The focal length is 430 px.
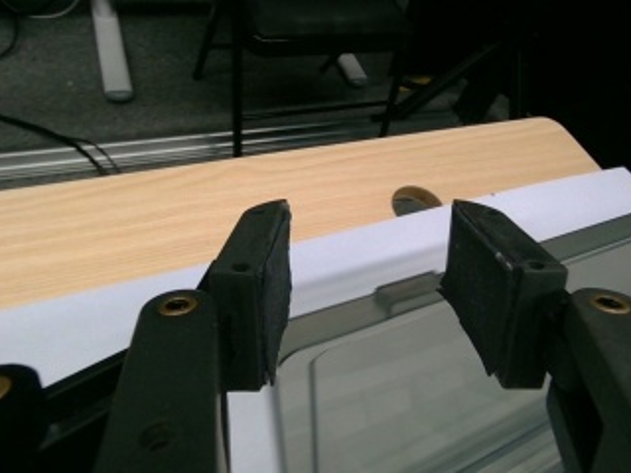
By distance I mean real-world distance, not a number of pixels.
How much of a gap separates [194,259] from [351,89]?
51.51 inches

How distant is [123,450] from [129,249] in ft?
0.887

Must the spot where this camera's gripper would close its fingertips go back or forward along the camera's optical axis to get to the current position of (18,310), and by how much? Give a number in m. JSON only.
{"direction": "forward", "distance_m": 0.132}

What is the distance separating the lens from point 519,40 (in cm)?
120.3

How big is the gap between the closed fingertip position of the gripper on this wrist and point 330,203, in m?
0.245

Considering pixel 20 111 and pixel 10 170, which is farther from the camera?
pixel 20 111

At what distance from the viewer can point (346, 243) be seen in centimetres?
30.6

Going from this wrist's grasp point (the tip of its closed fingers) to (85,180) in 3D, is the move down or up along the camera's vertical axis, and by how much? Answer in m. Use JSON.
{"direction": "up", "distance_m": 0.043}

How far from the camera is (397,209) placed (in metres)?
0.366

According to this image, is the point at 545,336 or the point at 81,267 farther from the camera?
the point at 81,267

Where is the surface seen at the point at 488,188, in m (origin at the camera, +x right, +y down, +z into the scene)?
(0.167, -0.047, 0.403)

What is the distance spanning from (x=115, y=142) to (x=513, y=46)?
1.148 meters

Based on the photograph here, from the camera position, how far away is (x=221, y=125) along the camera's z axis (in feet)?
4.125

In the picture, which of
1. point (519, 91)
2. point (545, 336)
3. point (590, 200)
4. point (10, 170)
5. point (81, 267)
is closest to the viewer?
point (545, 336)

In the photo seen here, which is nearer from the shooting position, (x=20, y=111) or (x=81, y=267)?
(x=81, y=267)

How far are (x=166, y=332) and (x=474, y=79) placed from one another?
1.501 metres

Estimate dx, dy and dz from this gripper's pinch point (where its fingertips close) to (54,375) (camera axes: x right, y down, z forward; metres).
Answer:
(-0.151, 0.070, 0.118)

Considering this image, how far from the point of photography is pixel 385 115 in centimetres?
118.6

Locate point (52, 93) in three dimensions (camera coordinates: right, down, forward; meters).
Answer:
(-0.709, -0.387, 1.197)

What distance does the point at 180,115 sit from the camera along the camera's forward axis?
124.8 centimetres

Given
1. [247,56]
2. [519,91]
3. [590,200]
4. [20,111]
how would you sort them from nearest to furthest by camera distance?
1. [590,200]
2. [20,111]
3. [519,91]
4. [247,56]

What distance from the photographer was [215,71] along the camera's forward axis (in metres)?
1.381

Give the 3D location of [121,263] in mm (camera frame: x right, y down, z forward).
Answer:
(-128, 18, 291)

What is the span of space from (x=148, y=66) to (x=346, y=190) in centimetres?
120.2

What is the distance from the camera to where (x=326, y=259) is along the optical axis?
297 mm

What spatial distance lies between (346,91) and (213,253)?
1277mm

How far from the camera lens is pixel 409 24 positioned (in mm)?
979
